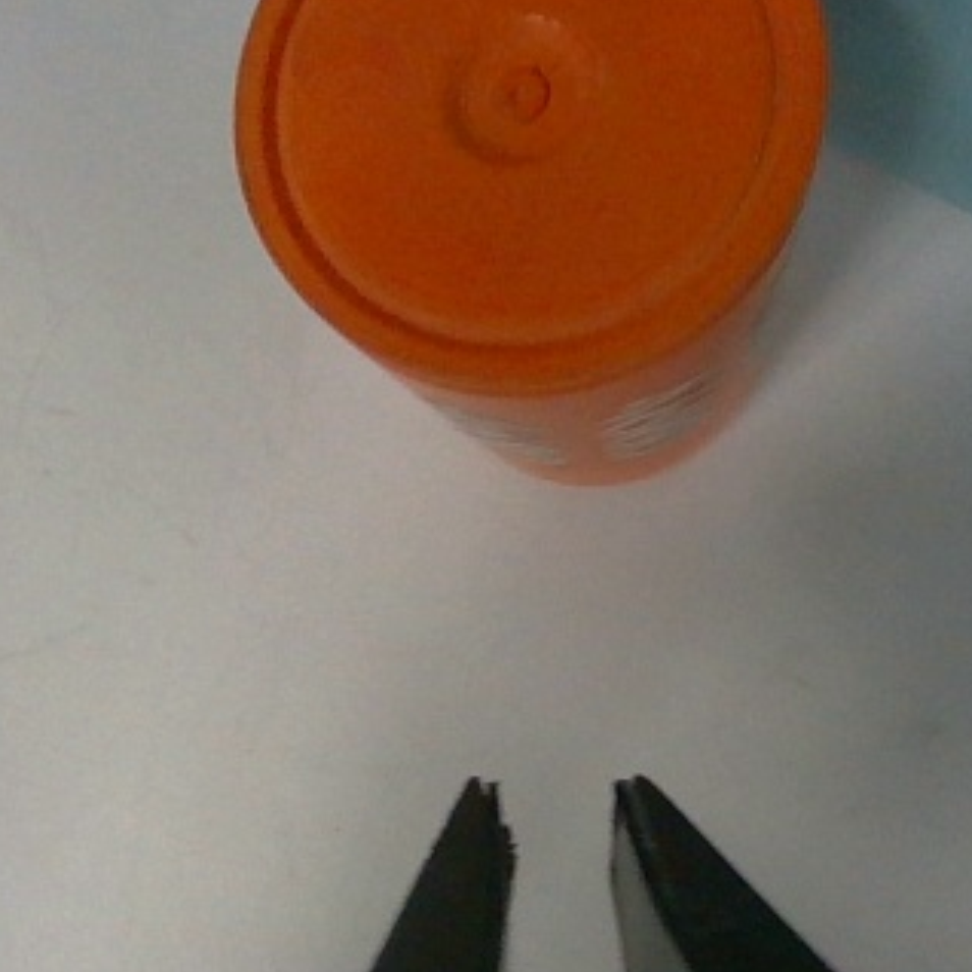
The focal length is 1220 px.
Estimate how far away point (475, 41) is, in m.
0.100
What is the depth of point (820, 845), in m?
0.165
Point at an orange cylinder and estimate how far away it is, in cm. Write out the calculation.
Position in the image: (533, 87)
Opposite edges: (249, 43), (796, 210)
Apparent size = √((796 - 249)² + (210 - 43)²) = 572 px
Physical size ≈ 4.8 cm
Depth = focal length · physical size / apparent size = 1220 · 4.8 / 572 = 10.2 cm
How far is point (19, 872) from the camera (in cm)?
19.3
